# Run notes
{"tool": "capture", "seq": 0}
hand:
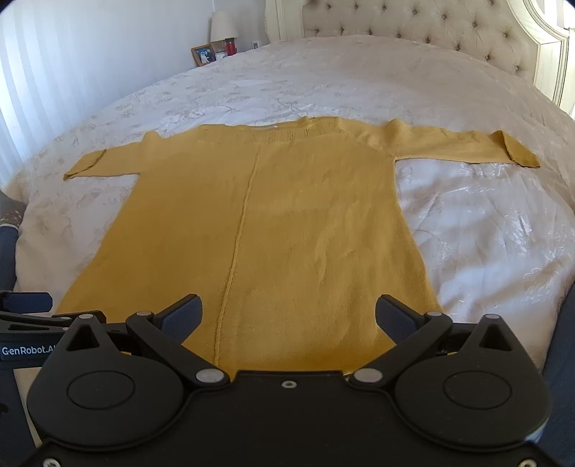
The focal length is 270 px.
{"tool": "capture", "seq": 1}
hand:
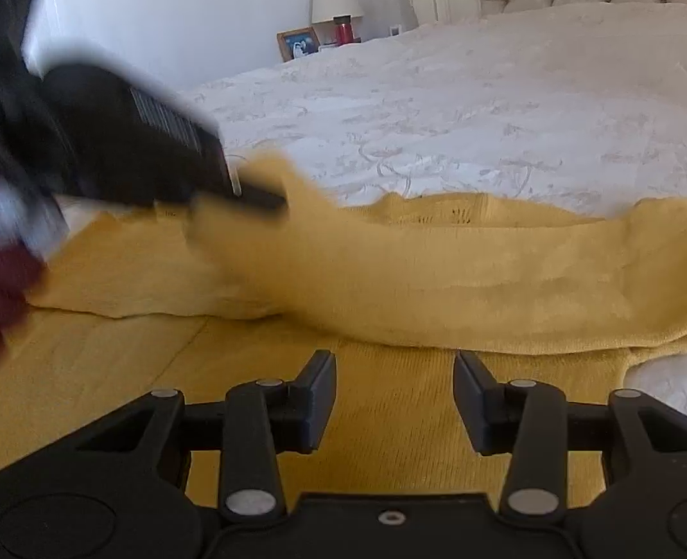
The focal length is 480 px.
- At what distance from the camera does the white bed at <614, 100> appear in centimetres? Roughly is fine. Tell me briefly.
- About 50cm from the camera.
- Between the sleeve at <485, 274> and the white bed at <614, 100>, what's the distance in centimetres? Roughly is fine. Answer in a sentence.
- It comes to 43cm.
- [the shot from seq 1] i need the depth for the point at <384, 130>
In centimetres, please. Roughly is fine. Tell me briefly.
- About 52cm from the camera.
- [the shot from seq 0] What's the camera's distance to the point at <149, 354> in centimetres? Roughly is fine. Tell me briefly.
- Roughly 7cm from the viewpoint.
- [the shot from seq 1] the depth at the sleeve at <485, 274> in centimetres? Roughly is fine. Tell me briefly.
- Maybe 24cm.
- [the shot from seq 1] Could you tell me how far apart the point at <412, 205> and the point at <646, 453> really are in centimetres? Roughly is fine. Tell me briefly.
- Straight line: 28cm.
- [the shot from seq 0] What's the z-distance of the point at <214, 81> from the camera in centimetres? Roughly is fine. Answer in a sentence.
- Its depth is about 82cm.
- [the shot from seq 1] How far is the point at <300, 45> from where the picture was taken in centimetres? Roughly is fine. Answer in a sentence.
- The depth is 170cm.
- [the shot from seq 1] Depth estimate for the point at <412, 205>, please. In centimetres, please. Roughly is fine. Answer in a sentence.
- It's about 33cm away.
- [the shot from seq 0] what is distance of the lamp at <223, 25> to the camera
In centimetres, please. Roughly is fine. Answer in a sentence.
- I'd estimate 136cm.
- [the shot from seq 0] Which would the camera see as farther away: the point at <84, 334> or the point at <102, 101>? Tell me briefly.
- the point at <102, 101>
